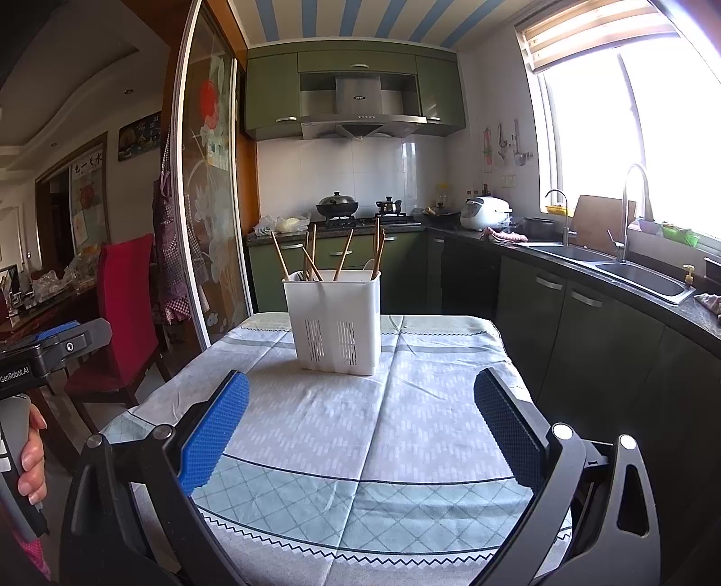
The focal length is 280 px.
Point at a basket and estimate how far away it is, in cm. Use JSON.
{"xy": [334, 316], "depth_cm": 40.0}
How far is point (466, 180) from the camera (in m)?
2.052
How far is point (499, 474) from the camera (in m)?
0.223
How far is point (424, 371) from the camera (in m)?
0.428
